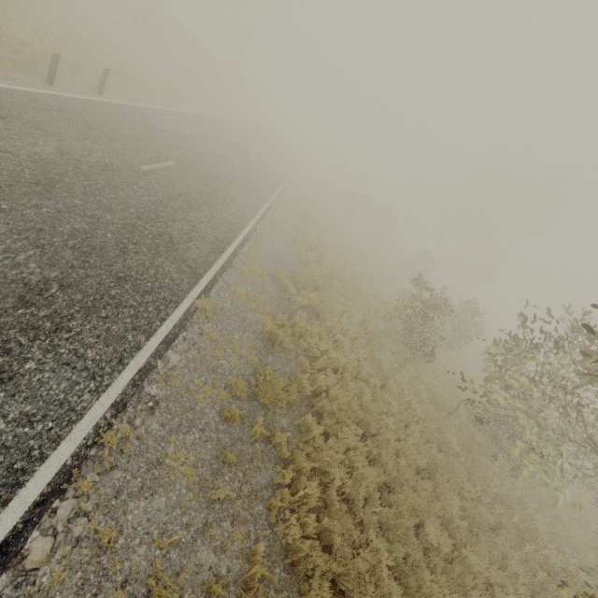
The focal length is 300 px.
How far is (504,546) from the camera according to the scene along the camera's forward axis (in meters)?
7.98

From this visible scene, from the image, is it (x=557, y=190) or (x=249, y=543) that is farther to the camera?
(x=557, y=190)

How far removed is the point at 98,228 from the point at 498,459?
14321mm

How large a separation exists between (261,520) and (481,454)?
394 inches

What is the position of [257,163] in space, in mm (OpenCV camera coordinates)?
(-2814, -9137, 20234)

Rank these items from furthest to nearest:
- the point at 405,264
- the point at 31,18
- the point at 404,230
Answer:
the point at 404,230 → the point at 405,264 → the point at 31,18

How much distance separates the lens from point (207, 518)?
416 cm

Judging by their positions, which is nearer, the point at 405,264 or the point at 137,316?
the point at 137,316

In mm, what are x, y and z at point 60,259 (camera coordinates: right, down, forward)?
(-4189, -697, 5246)

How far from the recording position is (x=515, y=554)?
7871mm

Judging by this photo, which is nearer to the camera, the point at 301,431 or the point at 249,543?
the point at 249,543

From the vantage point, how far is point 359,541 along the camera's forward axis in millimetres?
5535

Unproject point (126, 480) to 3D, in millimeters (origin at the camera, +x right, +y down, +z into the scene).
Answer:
(-2233, 2354, 3873)

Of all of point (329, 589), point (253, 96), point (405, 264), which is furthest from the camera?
point (253, 96)

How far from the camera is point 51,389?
3883mm

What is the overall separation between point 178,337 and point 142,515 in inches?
119

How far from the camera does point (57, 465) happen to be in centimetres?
344

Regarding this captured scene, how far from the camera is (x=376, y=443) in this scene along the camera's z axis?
25.5 ft

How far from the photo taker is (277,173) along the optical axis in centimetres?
2269

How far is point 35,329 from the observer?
4.23m

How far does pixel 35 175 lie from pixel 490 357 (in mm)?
12060

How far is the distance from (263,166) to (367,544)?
821 inches

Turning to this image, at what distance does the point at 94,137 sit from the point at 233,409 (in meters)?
9.13
